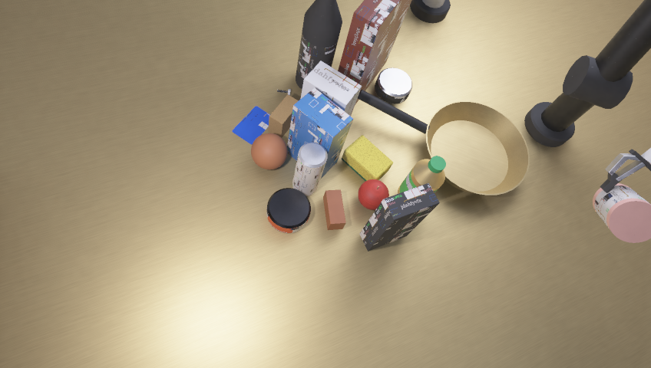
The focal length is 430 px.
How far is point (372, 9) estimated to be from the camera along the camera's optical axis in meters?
0.771

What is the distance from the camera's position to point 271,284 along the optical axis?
802 millimetres

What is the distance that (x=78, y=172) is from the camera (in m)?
0.837

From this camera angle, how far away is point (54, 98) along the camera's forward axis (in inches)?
35.28

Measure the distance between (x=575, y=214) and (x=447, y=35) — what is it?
0.549m

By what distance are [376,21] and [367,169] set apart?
288 mm

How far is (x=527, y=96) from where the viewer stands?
43.45 inches

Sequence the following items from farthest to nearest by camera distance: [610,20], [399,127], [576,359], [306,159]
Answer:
[610,20], [399,127], [576,359], [306,159]

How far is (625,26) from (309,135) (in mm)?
626

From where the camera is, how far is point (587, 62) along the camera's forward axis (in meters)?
0.878

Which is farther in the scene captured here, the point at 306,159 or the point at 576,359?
the point at 576,359

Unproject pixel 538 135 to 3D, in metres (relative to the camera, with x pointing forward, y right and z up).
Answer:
(1.025, 0.503, 0.115)

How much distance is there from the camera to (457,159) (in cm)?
98.1

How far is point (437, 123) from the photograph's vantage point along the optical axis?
0.998 m

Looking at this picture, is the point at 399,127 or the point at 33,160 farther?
the point at 399,127

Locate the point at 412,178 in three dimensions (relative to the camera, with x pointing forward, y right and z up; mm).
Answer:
(840, 169, 11)

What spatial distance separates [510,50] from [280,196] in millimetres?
771
